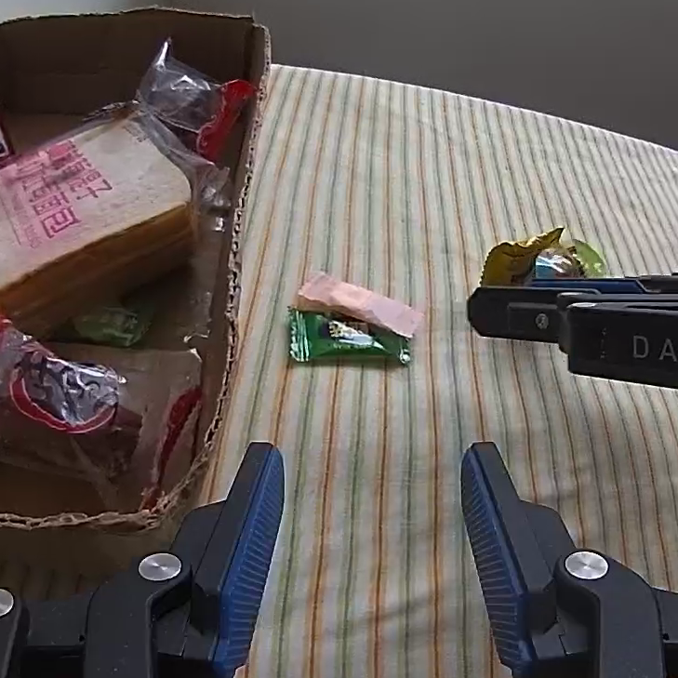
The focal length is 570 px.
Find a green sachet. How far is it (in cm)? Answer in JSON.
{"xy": [318, 336], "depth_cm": 21.8}
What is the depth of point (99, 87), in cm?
27.5
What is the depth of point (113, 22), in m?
0.253
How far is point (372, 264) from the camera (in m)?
0.253
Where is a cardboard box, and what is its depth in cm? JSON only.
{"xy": [49, 67], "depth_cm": 26.1}
